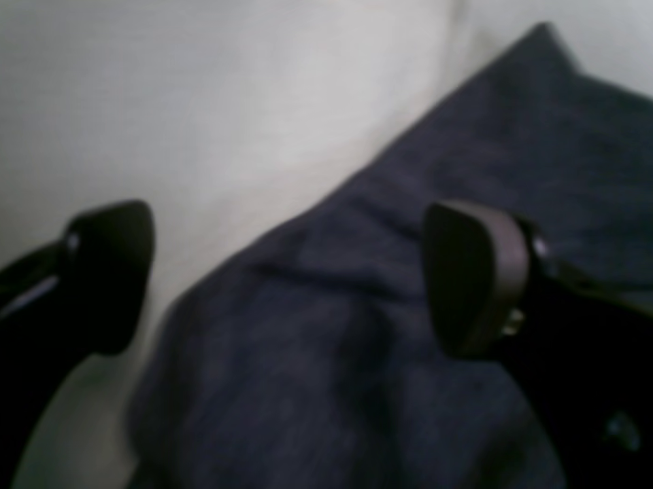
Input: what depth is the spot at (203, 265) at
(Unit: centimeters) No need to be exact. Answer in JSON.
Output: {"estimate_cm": 16}
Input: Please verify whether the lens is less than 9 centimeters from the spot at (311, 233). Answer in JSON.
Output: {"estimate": false}
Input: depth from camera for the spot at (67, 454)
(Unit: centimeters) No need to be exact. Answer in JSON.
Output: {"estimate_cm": 13}
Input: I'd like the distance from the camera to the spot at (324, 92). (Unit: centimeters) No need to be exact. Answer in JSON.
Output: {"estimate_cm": 19}
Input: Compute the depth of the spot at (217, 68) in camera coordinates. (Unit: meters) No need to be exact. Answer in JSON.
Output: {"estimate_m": 0.18}
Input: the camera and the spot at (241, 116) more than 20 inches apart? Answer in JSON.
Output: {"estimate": false}
